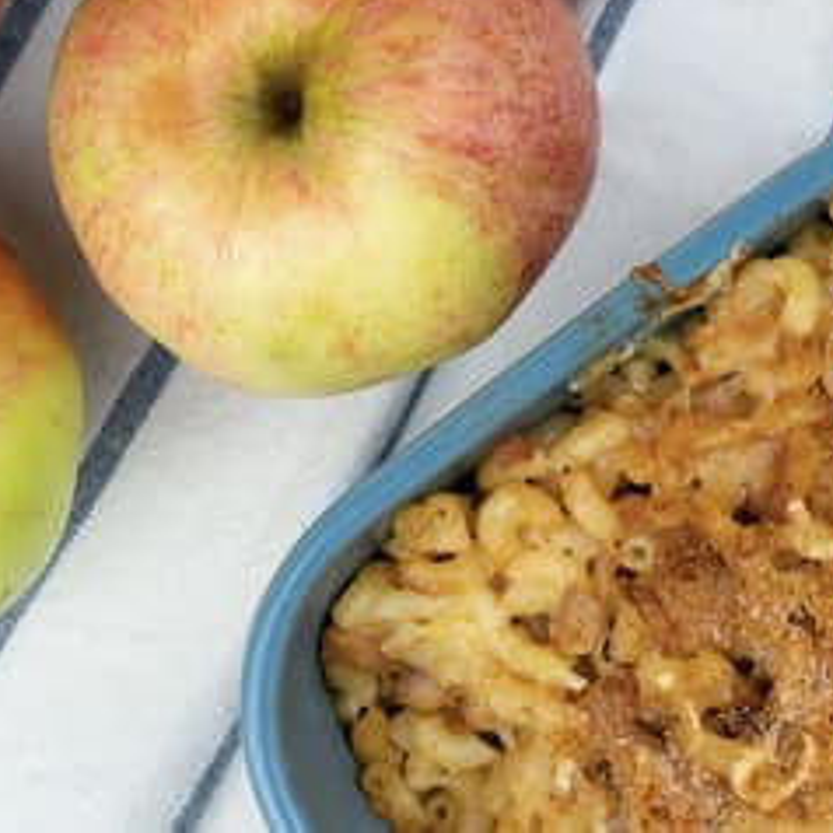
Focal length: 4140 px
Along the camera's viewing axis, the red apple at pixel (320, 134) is 57.3 centimetres out.
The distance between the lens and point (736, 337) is 60.0 centimetres.
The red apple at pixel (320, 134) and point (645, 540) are 7.8 centimetres apart.
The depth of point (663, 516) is 60.1 centimetres.
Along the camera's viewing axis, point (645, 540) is 60.1 centimetres out.
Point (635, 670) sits 59.7 centimetres from the camera.
